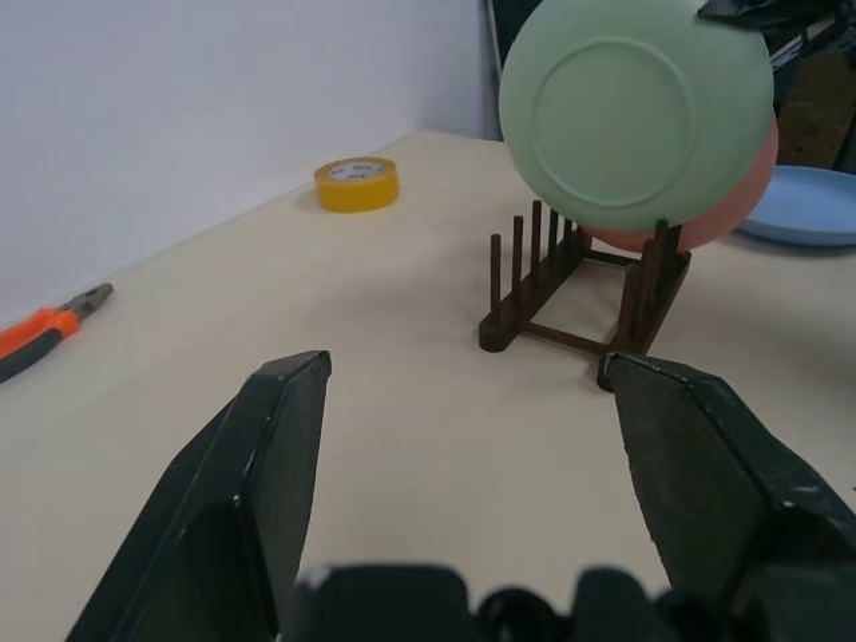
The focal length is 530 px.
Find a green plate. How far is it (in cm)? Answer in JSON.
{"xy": [637, 103], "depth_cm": 31.6}
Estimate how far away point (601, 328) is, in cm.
41.5
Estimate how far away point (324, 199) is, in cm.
65.0
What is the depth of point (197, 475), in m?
0.062
